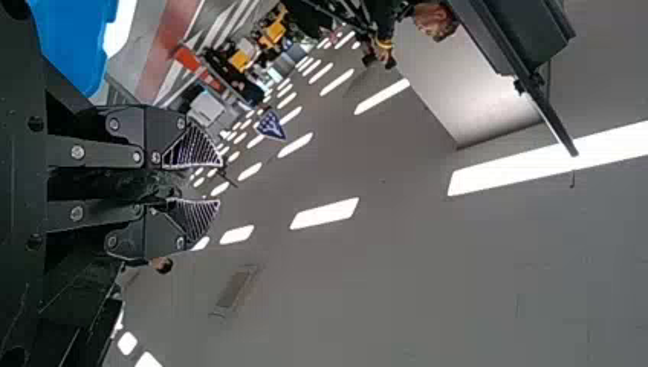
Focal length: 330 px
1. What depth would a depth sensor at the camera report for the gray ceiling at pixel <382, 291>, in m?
2.44
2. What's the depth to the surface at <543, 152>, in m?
2.23
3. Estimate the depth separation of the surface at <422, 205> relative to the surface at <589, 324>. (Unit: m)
1.37
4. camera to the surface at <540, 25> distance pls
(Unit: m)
1.41
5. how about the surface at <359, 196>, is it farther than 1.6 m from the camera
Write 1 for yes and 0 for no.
1
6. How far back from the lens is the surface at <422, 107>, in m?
4.03
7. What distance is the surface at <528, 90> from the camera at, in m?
1.54
